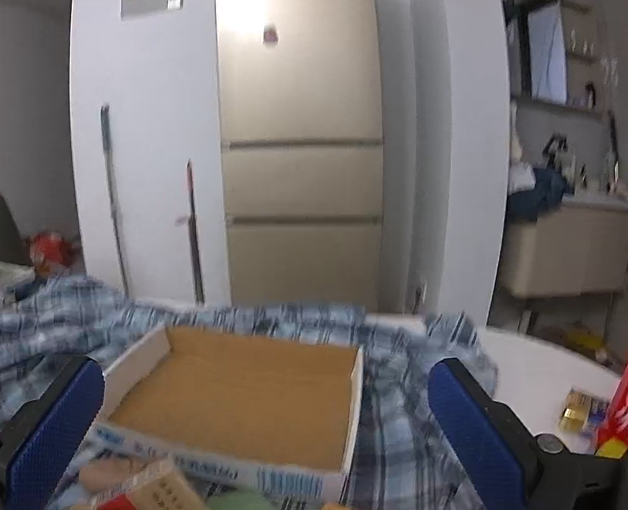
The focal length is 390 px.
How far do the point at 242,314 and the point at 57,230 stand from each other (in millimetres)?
3348

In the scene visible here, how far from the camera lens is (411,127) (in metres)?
1.664

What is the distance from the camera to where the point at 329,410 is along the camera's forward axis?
36.3cm

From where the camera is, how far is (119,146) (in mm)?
1644

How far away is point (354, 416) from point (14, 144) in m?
3.350

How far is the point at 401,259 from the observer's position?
1.858 metres

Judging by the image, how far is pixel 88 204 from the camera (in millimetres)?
1728

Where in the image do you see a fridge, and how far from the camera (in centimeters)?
(301,113), 114.4 centimeters

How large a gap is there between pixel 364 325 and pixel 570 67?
1.990 metres

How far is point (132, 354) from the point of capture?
0.374m

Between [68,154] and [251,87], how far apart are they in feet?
9.639

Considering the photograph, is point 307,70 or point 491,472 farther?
point 307,70

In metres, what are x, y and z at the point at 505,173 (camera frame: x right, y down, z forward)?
(0.716, -0.290, 1.270)

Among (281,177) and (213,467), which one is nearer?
(213,467)

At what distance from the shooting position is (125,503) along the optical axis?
0.560 feet

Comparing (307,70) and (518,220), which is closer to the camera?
(307,70)

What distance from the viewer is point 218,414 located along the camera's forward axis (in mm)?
348

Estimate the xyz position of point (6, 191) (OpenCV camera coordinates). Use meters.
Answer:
(-2.426, -0.504, 2.305)
